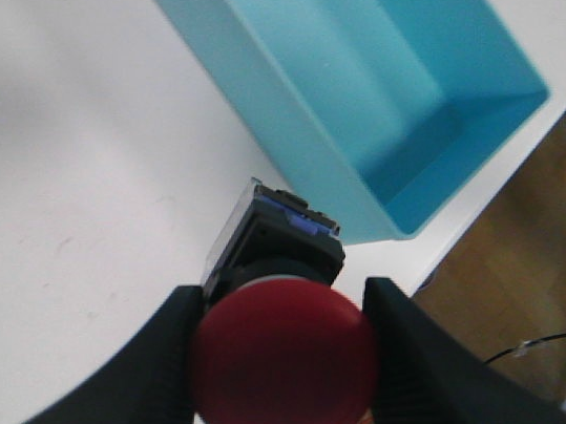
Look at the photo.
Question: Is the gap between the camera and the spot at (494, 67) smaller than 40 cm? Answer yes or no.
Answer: No

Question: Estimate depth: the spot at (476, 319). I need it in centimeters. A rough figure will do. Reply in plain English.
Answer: Approximately 135 cm.

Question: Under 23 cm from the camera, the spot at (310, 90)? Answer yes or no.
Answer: No

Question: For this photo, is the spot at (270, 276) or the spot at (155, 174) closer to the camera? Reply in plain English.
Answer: Pretty sure it's the spot at (270, 276).

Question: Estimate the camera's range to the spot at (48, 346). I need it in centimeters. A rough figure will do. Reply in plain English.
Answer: 37 cm or so.

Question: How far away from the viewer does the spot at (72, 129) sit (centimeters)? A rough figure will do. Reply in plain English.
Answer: Close to 41 cm.

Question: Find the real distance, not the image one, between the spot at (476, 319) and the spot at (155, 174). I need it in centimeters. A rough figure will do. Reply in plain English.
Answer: Somewhere around 115 cm.

